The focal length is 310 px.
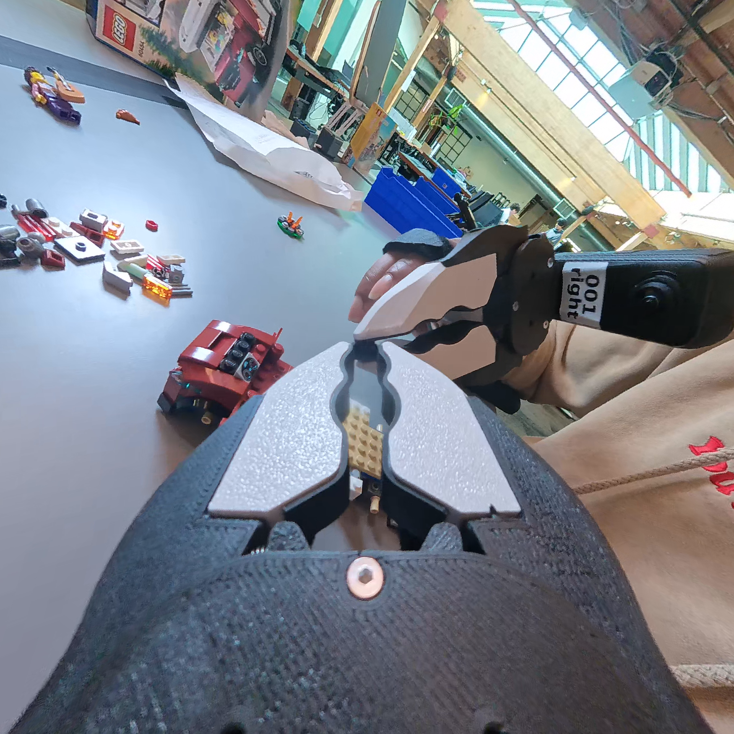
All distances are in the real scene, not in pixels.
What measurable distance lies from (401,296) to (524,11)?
24.064 feet

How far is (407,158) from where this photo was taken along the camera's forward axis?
264.9 cm

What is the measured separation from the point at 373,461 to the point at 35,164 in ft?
0.961

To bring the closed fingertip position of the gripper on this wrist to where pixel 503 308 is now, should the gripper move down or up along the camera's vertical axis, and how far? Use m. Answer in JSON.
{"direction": "up", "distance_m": 0.026}

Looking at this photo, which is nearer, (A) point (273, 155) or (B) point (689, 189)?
(A) point (273, 155)

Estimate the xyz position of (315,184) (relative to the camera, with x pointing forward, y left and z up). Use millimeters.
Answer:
(471, 79, 279)

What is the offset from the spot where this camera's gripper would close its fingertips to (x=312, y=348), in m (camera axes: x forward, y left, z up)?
(0.111, 0.044, 0.007)

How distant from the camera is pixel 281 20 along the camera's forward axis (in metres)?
0.454

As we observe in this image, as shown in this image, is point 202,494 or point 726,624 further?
point 726,624

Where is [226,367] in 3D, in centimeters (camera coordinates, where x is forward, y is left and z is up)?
(14.3, 6.5, 0.0)

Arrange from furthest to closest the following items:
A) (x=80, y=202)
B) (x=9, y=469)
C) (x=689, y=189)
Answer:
(x=689, y=189)
(x=80, y=202)
(x=9, y=469)

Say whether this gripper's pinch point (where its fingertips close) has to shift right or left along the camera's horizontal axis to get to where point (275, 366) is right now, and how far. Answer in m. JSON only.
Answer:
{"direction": "left", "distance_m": 0.053}

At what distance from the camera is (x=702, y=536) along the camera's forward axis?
17.2 centimetres

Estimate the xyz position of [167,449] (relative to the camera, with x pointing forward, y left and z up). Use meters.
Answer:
(0.143, 0.093, -0.038)

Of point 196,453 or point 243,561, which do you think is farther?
point 196,453

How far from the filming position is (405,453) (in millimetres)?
76

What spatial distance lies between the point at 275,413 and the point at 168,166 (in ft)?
1.108

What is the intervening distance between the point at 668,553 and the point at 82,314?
34.6 centimetres

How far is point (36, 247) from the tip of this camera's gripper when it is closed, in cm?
17.9

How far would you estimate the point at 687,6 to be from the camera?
3.162 meters

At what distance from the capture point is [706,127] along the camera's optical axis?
3615 mm

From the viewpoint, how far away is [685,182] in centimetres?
465.6

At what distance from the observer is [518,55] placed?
4933mm

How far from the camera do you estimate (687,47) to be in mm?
3306

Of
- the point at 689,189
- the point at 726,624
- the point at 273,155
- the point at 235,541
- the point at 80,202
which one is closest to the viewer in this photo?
the point at 235,541

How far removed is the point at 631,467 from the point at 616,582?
0.226 meters

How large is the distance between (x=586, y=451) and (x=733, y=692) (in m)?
0.140
